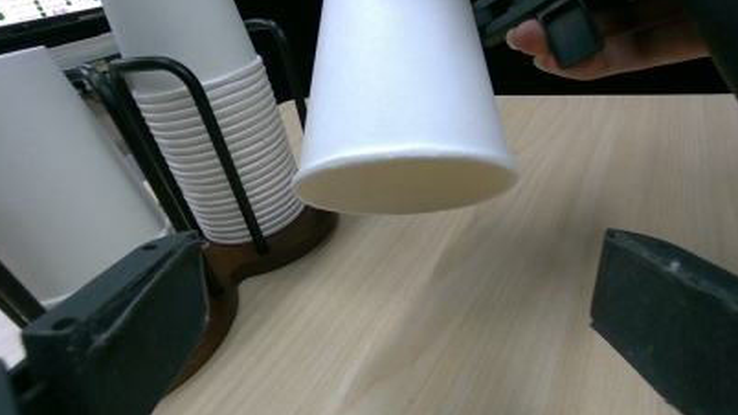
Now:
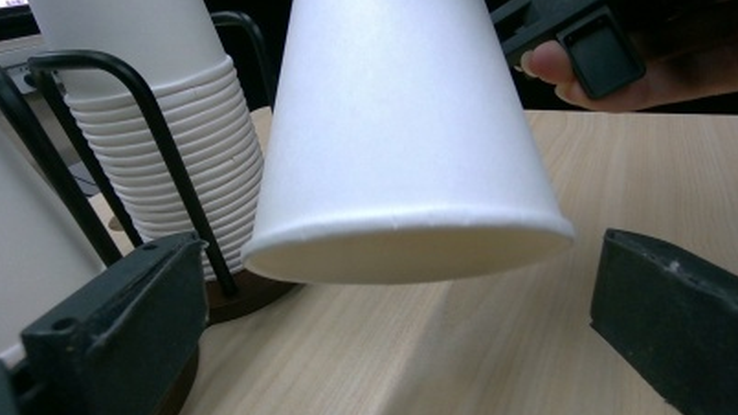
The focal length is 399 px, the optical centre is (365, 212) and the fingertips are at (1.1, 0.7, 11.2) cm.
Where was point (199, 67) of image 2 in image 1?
[236, 65]
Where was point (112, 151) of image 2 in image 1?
[169, 135]
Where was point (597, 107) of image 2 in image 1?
[567, 74]
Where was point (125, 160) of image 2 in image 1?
[180, 142]
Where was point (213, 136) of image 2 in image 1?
[249, 121]
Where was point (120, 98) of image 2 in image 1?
[177, 92]
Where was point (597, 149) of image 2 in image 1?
[590, 128]
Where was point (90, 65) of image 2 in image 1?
[156, 67]
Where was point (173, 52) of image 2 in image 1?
[216, 53]
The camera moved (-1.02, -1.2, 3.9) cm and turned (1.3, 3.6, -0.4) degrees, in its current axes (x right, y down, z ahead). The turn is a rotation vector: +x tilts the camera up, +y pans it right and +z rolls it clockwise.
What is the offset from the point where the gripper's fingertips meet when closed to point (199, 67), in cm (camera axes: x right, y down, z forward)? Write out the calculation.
Same point in image 1: (236, 65)
Lens distortion: small
Without the rotation = (236, 65) rotated by (-1.3, -3.6, 0.4) degrees = (210, 71)
Disparity in x = 210 - 199 = 11 px
Pixels from centre = 210 - 365 = -155 px
Depth = (focal length × move right - pixels from centre × move ahead) / disparity = (399 × (-1.02) - (-155) × 3.9) / 11 = (-406.98 - (-604.5)) / 11 = 197.52 / 11 = 18.0 cm
Right of the camera = (x - centre x) × depth / focal length = (199 - 365) × 18.0 / 399 = -7.5 cm
Down from the camera = (y - centre y) × depth / focal length = (67 - 212) × 18.0 / 399 = -6.5 cm
Offset = (right, down, depth) - fingertips = (-7.5, -6.5, 18.0) - (1.1, 0.7, 11.2) = (-8.6, -7.2, 6.8) cm
Would closing now pinch that exact spot? no
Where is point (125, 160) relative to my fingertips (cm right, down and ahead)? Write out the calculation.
Same point in image 1: (180, 142)
Lens distortion: small
Without the rotation = (180, 142) rotated by (-1.3, -3.6, 0.4) degrees = (150, 148)
Disparity in x = 150 - 125 = 25 px
Pixels from centre = 150 - 365 = -215 px
Depth = (focal length × move right - pixels from centre × move ahead) / disparity = (399 × (-1.02) - (-215) × 3.9) / 25 = (-406.98 - (-838.5)) / 25 = 431.52 / 25 = 17.3 cm
Right of the camera = (x - centre x) × depth / focal length = (125 - 365) × 17.3 / 399 = -10.4 cm
Down from the camera = (y - centre y) × depth / focal length = (160 - 212) × 17.3 / 399 = -2.3 cm
Offset = (right, down, depth) - fingertips = (-10.4, -2.3, 17.3) - (1.1, 0.7, 11.2) = (-11.5, -3.0, 6.1) cm
Would closing now pinch that exact spot? no
